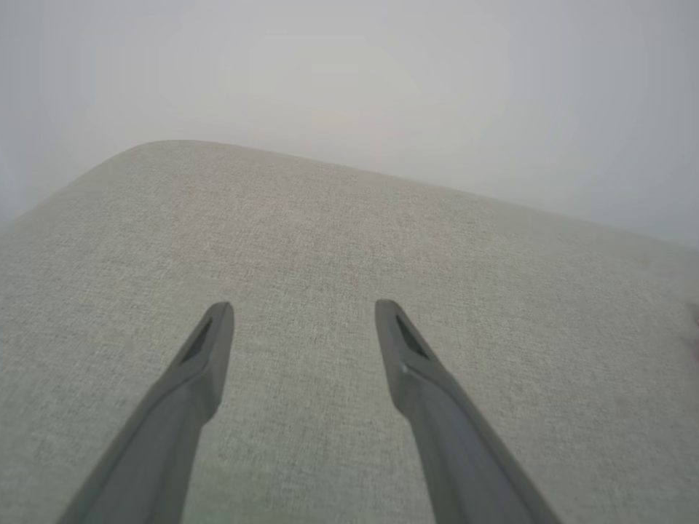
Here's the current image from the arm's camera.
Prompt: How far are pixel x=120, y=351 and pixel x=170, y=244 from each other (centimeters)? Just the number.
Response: 8.9

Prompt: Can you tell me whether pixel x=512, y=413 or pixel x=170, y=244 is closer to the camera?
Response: pixel x=512, y=413

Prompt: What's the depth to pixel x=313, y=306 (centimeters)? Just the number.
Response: 21.6

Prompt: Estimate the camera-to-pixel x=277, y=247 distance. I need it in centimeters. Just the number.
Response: 25.1

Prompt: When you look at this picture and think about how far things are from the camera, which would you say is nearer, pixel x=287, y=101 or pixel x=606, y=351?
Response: pixel x=606, y=351

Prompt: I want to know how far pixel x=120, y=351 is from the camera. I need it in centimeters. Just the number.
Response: 17.6

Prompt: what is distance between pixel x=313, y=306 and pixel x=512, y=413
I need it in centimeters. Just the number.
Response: 11.8

